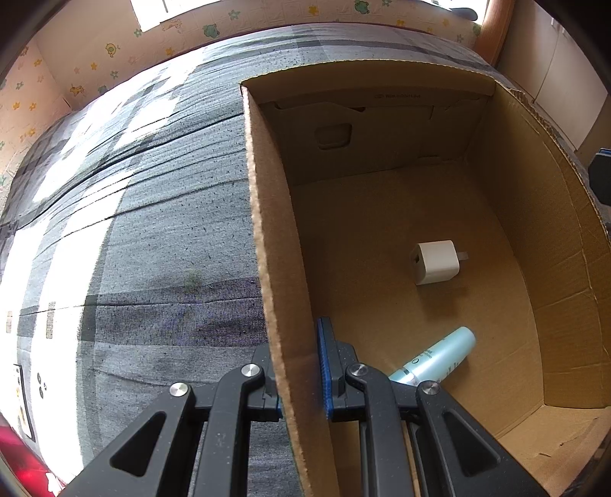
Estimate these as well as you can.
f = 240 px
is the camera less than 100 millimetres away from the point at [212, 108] no
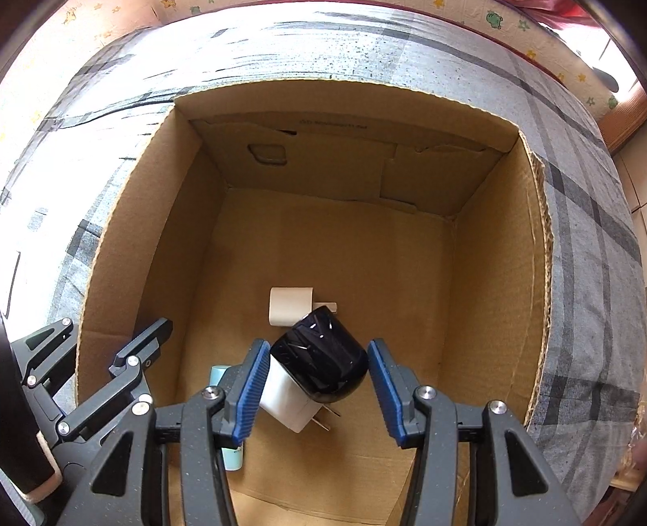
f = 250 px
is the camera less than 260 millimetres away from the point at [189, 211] yes
